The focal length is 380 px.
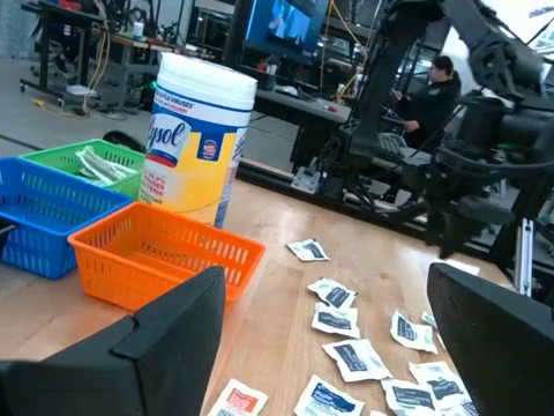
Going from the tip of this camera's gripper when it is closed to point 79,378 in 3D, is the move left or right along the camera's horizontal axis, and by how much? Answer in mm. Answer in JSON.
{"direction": "left", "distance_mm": 38}

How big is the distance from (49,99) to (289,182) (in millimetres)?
3679

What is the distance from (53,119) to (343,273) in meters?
3.31

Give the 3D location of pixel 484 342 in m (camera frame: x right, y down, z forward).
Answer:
(0.045, 0.029, 0.078)

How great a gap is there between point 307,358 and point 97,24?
4.10m

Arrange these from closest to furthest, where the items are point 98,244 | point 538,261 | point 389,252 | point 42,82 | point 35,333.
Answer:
point 35,333 → point 98,244 → point 389,252 → point 538,261 → point 42,82

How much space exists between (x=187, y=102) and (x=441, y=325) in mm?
333

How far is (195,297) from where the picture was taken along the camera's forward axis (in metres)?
0.08

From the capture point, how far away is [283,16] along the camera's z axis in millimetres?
1207

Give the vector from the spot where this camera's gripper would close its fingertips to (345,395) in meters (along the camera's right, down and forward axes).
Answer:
(0.043, 0.135, 0.195)

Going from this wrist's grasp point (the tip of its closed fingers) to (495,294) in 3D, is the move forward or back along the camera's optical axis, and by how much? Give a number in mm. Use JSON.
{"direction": "back", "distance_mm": 30}

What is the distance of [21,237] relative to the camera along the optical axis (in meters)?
0.32

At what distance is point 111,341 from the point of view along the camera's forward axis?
0.06 meters

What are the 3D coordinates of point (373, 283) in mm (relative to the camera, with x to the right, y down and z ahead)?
(131, 103, 502)

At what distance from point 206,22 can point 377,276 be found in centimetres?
443.3

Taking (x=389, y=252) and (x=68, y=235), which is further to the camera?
(x=389, y=252)

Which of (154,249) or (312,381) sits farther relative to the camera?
(154,249)

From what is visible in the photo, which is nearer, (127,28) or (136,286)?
(136,286)

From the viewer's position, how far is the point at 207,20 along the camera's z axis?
426.5cm

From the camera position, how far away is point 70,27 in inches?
143.46

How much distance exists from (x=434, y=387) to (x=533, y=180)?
1.700 ft

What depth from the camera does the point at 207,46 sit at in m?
4.30

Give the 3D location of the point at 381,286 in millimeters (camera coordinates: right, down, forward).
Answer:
(143, 107, 505)

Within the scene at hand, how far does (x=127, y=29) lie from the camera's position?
3.71 meters

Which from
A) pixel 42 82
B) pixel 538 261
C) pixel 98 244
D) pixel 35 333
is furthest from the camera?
pixel 42 82

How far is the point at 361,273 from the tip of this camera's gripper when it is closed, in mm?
434

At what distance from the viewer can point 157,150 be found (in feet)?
1.29
